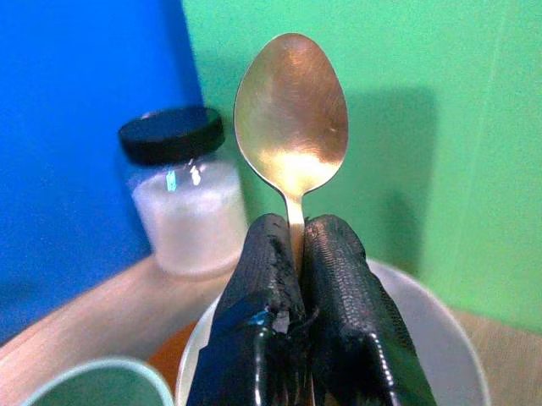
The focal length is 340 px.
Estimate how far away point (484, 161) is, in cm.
21.1
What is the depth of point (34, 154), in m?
0.298
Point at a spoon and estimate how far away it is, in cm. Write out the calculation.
Position in the image: (291, 106)
Opposite edges: (254, 169), (347, 124)
Apparent span = sqrt((347 - 254)**2 + (169 - 124)**2) = 103 px
Physical span ~ 3.7 cm
Depth = focal length * physical span / apparent span = 340 * 3.7 / 103 = 12.2 cm
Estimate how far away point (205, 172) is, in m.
0.305
